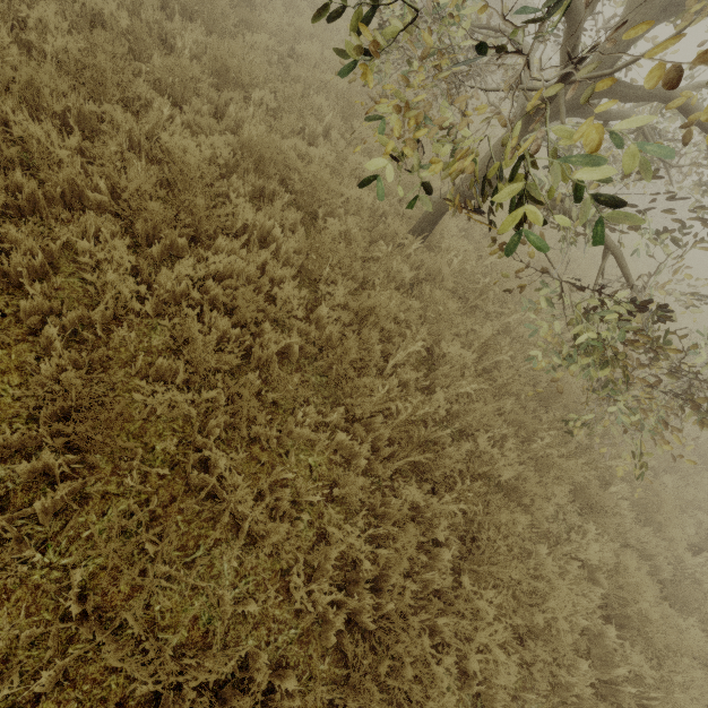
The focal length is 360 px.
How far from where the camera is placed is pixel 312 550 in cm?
330

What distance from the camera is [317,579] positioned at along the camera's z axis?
3090mm

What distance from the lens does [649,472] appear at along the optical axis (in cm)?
636

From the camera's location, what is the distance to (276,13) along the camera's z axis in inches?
308

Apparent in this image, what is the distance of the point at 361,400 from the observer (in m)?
3.89

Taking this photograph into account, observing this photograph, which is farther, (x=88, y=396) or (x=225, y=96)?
(x=225, y=96)

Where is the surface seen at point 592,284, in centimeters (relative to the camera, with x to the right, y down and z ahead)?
(623, -183, 951)

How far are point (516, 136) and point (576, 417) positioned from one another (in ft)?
13.7

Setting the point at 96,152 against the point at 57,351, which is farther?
the point at 96,152

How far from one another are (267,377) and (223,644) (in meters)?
2.25

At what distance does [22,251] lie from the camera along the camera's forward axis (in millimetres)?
2889

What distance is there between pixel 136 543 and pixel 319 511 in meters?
1.52

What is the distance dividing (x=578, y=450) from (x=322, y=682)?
4750mm

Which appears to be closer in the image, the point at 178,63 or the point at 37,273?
the point at 37,273

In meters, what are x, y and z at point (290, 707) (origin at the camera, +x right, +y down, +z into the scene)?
(-0.47, 2.61, 2.70)

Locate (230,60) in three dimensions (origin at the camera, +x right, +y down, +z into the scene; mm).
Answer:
(-1875, -4453, 5421)

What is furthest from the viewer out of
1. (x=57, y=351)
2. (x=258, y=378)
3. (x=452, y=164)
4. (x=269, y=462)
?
(x=258, y=378)

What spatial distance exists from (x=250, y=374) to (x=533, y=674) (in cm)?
422

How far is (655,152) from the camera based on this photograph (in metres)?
1.20

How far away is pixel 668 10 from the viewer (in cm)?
341

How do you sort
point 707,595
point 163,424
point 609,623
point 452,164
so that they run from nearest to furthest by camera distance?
point 452,164 < point 163,424 < point 609,623 < point 707,595

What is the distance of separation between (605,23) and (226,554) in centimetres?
820

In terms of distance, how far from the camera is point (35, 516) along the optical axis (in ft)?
8.25
